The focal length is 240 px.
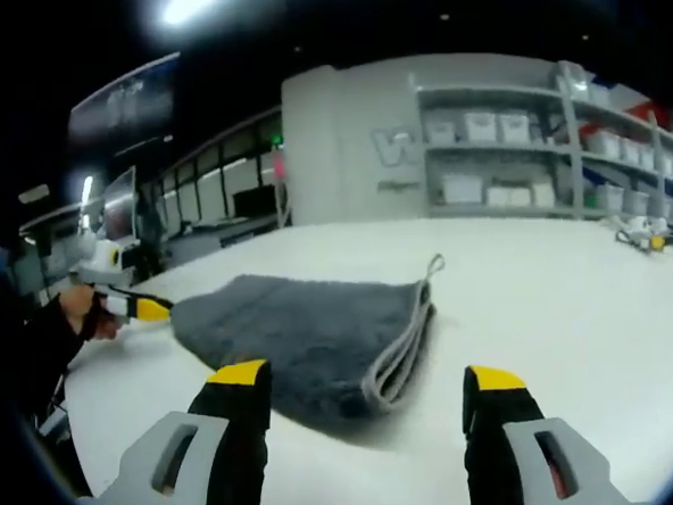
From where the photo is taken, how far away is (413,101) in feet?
7.168

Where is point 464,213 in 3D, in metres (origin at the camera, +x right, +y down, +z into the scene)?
(1.241, -0.392, 2.100)

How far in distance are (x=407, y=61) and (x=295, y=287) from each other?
9.746ft

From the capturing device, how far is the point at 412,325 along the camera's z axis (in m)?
0.197

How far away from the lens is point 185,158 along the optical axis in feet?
14.005

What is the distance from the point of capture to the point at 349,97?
244.8 centimetres

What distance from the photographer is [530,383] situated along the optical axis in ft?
0.391

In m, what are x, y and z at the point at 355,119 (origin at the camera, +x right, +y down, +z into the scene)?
(0.188, -1.543, 2.499)

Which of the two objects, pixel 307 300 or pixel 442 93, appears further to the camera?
pixel 442 93

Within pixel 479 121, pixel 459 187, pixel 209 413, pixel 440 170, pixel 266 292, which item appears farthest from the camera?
pixel 440 170

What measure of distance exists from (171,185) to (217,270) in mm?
5740

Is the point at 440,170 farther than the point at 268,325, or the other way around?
the point at 440,170

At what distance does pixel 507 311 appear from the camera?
0.225 m

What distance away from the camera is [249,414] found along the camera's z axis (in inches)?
2.62

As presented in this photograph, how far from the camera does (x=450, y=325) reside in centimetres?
22.8

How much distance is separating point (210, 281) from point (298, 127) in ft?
9.257

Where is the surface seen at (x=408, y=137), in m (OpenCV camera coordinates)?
(0.661, -1.100, 2.023)

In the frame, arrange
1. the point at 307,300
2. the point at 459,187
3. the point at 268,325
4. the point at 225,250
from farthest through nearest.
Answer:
the point at 459,187
the point at 225,250
the point at 307,300
the point at 268,325

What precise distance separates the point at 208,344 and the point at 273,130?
3.886 metres

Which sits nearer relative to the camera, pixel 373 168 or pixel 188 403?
pixel 188 403

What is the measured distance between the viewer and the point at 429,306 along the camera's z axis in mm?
241

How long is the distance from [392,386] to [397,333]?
0.059 meters

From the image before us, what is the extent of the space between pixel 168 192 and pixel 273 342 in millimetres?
6253
